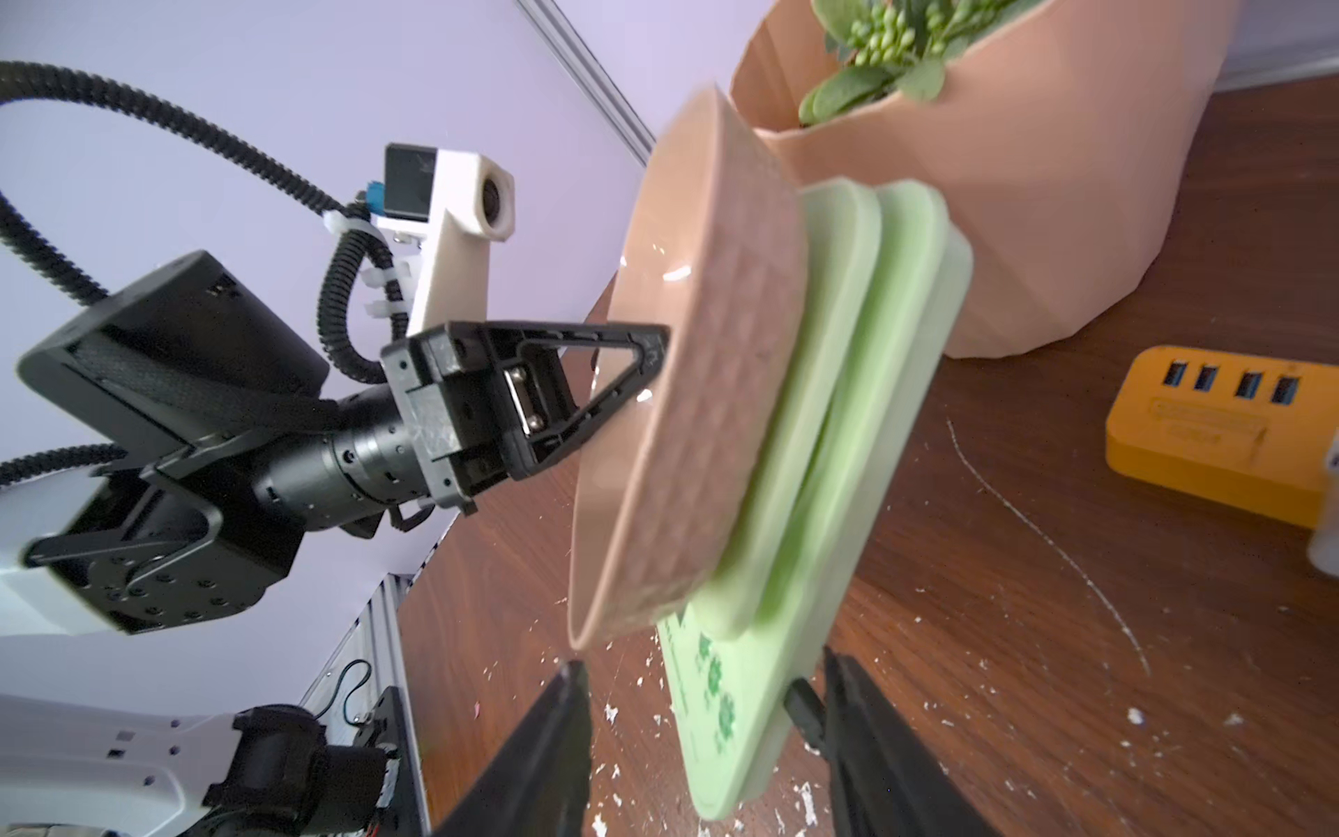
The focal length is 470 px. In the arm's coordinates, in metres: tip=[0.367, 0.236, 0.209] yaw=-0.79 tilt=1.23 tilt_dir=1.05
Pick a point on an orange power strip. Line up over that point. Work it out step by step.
Orange power strip: pixel (1220, 425)
Spot straight below the gripper: (940, 768)
Error right in the image ≈ 0.143 m
Error up in the image ≈ 0.096 m
Image right, in the arm's axes = (cos(yaw), sin(yaw)) = (cos(-0.79), sin(-0.79)) = (0.704, -0.710)
Image up, in the arm's axes = (-sin(yaw), cos(yaw)) = (0.710, 0.704)
Move = error right × image right + error up × image up = 0.143 × (0.704, -0.710) + 0.096 × (0.710, 0.704) = (0.169, -0.034) m
Goal = tip + move = (0.367, 0.236) + (0.169, -0.034) = (0.536, 0.202) m
Length of the move = √(0.169² + (-0.034)²) = 0.172 m
Already lined up (within 0.02 m)? 0.172 ≥ 0.02, so no
